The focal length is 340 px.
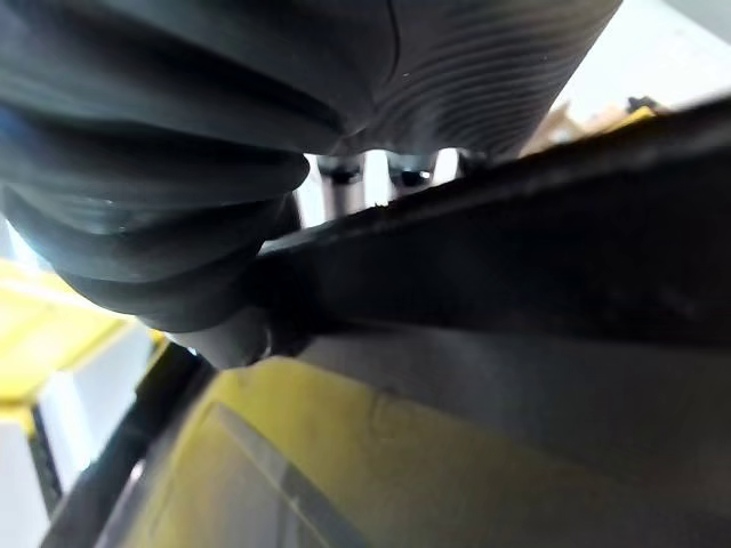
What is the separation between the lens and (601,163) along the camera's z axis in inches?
1.45

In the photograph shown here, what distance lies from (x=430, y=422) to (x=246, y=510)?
0.060 meters

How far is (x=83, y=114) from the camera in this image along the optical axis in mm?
37

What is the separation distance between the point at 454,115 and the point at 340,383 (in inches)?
2.40

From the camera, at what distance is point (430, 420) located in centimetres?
6.6

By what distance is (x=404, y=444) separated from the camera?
6.8 centimetres

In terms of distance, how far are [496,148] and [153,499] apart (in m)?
0.207

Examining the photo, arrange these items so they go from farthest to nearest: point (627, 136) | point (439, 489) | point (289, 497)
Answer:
point (289, 497), point (439, 489), point (627, 136)

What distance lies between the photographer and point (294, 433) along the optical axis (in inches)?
3.61

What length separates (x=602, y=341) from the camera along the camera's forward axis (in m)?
0.044

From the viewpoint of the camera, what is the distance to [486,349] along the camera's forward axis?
0.179ft

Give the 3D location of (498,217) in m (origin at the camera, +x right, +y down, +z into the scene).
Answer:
(0.018, -0.009, 0.045)

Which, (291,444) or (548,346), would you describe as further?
(291,444)

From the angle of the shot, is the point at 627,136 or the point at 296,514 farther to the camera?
the point at 296,514

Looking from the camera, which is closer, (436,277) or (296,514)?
(436,277)

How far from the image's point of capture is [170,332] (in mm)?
68

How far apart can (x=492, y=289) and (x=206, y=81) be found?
0.144 ft

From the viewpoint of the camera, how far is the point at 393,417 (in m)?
0.071

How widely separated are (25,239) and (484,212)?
67 mm

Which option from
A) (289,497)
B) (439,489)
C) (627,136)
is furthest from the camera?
(289,497)

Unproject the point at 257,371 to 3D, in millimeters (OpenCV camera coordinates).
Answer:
(-33, 27, 114)

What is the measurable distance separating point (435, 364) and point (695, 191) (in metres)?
0.042

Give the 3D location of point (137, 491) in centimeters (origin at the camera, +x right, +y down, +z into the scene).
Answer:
(-9.5, 8.8, 15.0)
